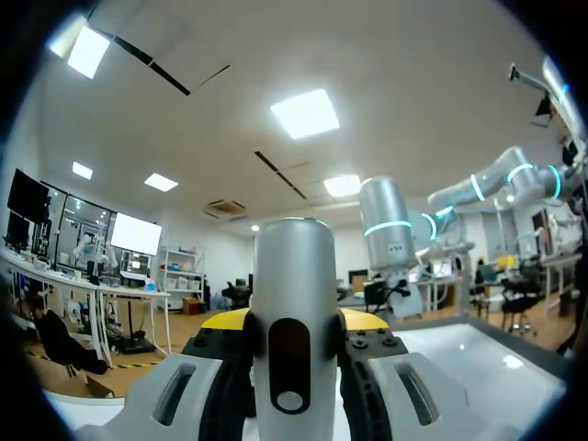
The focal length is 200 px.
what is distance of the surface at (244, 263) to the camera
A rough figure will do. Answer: 6.0m
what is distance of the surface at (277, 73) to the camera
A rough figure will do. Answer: 1.4m
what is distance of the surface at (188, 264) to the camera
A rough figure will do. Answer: 4.4m
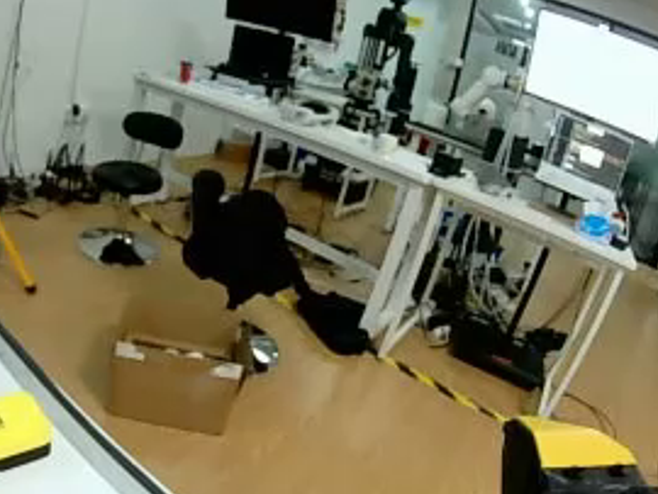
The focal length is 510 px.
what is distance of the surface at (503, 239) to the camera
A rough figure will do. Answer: 3.4m
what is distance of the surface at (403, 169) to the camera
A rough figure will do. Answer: 1.8m
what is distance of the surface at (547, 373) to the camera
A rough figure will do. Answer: 2.2m
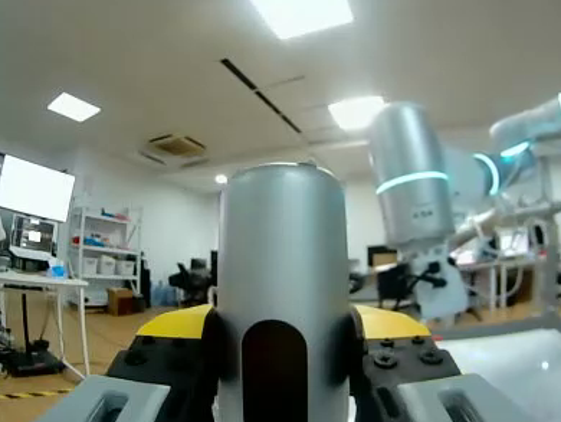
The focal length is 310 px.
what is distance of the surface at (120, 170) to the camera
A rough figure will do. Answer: 4.7m
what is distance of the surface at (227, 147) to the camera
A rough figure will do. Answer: 4.4m
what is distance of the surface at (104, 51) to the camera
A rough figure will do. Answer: 2.1m
